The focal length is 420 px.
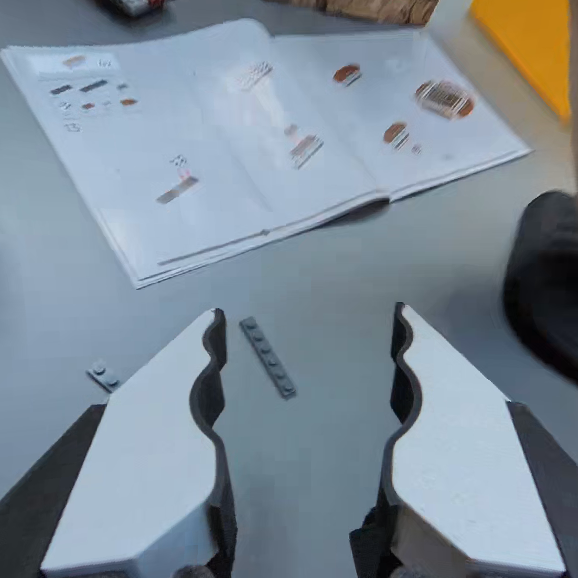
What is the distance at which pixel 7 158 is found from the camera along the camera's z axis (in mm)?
248

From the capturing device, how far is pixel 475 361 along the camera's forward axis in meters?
0.27

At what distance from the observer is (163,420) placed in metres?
0.09

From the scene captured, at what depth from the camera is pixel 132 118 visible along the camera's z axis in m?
0.29

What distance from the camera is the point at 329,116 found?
351mm

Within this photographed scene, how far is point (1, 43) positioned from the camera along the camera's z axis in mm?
291

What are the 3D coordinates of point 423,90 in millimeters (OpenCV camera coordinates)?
(129, -179, 420)

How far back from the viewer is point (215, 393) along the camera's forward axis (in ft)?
0.35

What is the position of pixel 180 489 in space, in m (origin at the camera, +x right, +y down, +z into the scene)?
(-0.019, 0.035, 0.070)

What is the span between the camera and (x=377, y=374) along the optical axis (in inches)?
9.48

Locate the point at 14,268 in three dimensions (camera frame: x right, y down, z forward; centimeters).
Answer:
(-13.2, -0.7, 21.6)

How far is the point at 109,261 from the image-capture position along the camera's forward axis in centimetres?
23.2
